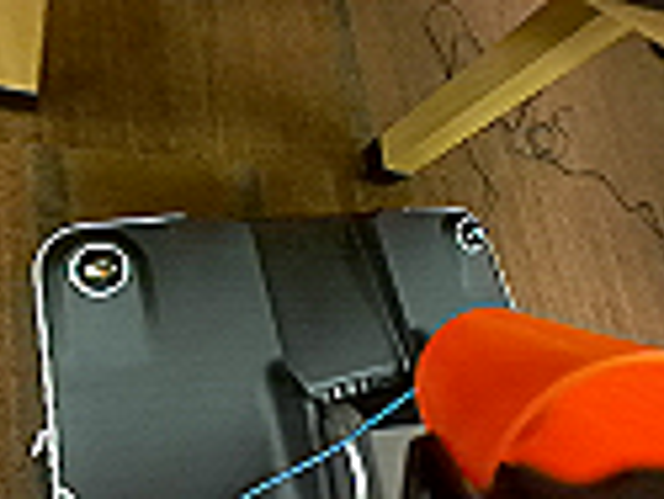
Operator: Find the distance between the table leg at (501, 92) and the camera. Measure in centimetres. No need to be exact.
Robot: About 80 centimetres from the camera.
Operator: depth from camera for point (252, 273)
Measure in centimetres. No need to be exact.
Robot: The depth is 57 centimetres.
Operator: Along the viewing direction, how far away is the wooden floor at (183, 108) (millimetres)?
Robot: Close to 905 millimetres.
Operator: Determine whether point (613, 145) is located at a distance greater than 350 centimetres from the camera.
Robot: no
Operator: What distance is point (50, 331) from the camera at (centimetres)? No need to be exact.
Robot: About 47 centimetres from the camera.
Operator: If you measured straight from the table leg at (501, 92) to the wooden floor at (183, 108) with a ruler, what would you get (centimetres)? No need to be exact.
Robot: Straight line: 57 centimetres.
